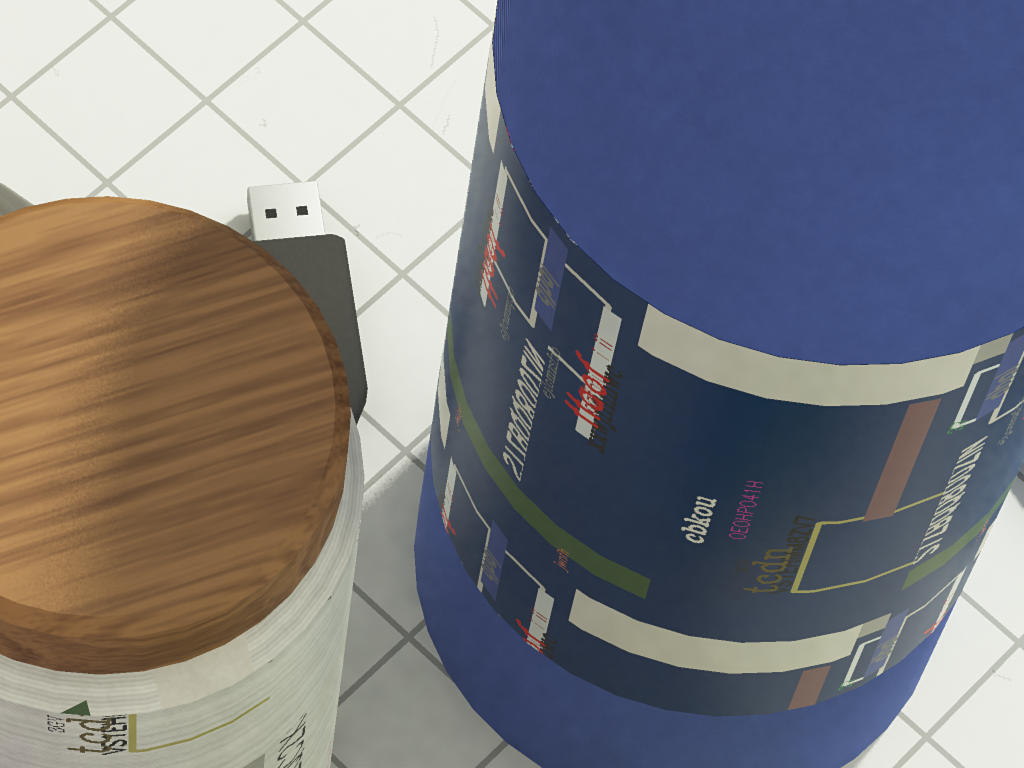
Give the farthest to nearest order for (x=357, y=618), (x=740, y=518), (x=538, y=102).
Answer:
(x=357, y=618)
(x=740, y=518)
(x=538, y=102)

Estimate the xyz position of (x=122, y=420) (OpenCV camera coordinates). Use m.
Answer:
(-0.048, 0.004, 0.470)

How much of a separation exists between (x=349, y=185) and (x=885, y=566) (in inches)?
6.23

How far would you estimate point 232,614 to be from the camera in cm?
46.5

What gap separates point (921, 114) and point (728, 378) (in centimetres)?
7.0

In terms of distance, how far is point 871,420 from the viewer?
492mm

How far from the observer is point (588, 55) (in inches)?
17.66

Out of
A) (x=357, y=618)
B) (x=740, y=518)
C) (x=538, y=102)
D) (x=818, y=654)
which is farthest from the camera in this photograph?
(x=357, y=618)

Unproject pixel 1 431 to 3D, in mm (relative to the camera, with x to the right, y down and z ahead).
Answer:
(-62, 6, 468)

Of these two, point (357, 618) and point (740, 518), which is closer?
point (740, 518)

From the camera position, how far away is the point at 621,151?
456mm

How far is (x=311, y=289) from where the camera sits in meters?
0.64

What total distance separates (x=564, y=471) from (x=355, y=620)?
104 millimetres

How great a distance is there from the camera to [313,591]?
0.48 m

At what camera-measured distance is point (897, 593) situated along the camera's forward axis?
0.55 metres

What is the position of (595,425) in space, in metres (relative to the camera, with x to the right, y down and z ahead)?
(0.011, 0.006, 0.513)

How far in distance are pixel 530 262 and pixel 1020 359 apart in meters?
0.06

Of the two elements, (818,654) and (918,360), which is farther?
(818,654)

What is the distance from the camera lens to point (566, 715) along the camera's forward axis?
0.59 metres

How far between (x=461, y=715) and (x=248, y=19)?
13.6 cm

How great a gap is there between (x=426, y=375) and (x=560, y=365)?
0.14 metres

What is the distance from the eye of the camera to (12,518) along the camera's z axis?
0.46 metres

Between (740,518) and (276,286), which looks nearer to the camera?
(276,286)
